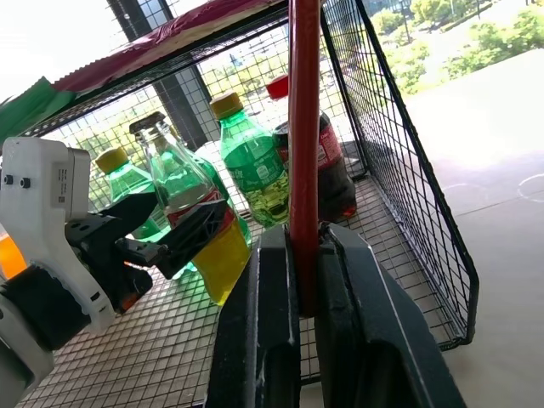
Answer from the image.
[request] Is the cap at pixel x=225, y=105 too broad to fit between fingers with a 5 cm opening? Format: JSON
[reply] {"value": false}
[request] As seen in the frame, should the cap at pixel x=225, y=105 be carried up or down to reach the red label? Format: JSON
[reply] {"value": "down"}
